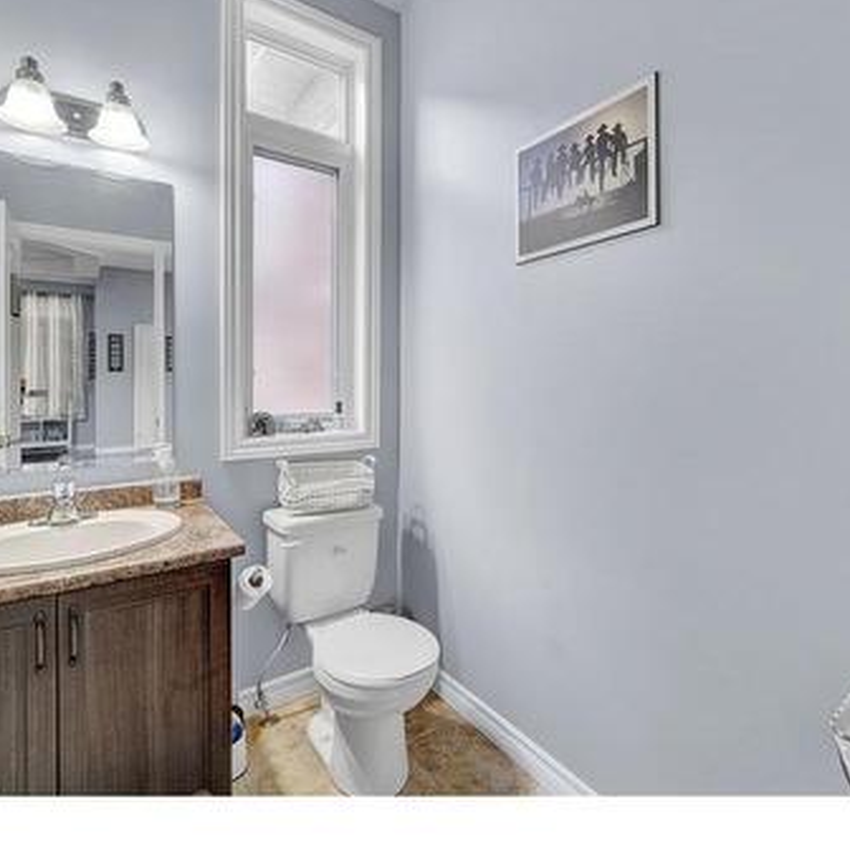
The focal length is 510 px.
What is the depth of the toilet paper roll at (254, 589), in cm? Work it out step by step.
Edge pixels: (254, 564), (254, 607)
Real size ≈ 13.9 cm
Apparent size = 607 - 564 = 43 px
Depth = focal length * real size / apparent size = 510 * 13.9 / 43 = 164.9 cm
